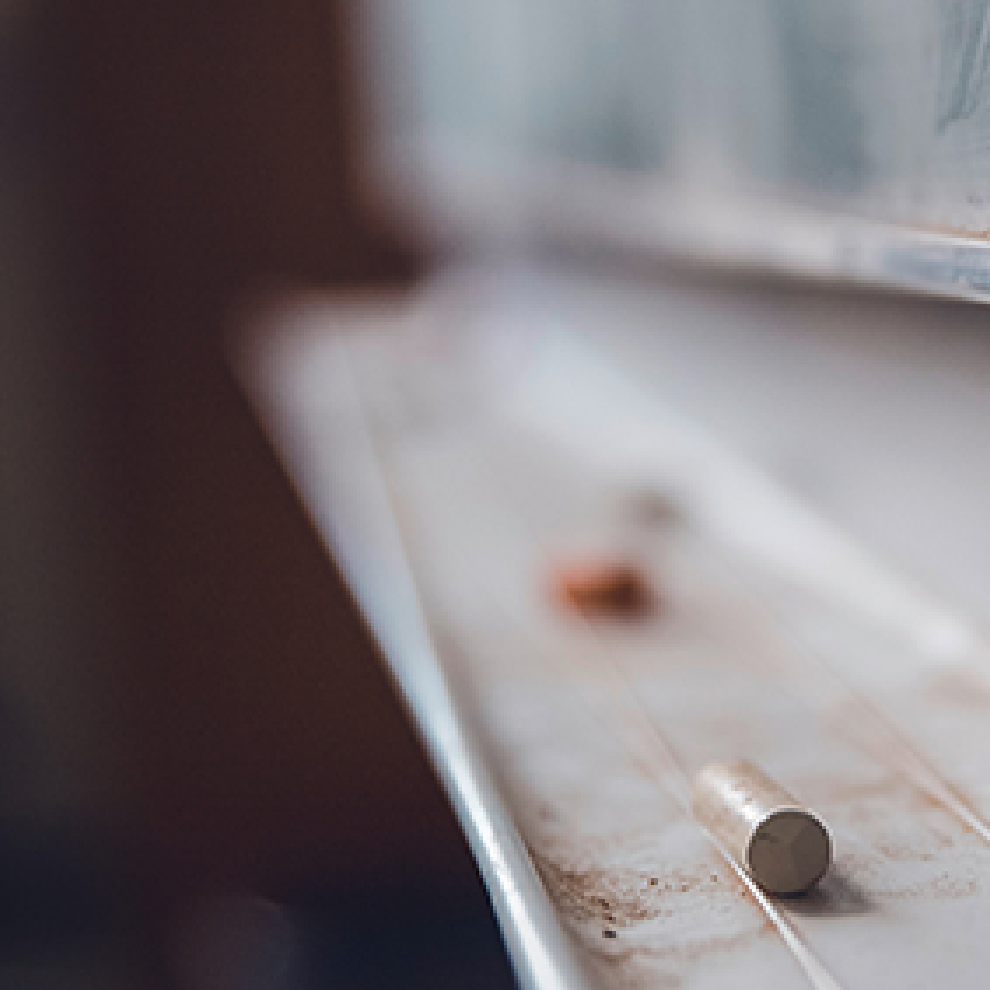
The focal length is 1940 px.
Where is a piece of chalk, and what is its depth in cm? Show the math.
Location: (760, 827)
Endpoints: (701, 771), (816, 879)
Size in pixels = √((816 − 701)² + (879 − 771)²) = 158 px
Actual size ≈ 1.8 cm
Depth = focal length × actual size / size in pixels = 1940 × 1.8 / 158 = 22.1 cm
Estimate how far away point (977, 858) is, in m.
0.231
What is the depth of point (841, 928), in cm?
21.4
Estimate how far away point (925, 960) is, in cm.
20.7
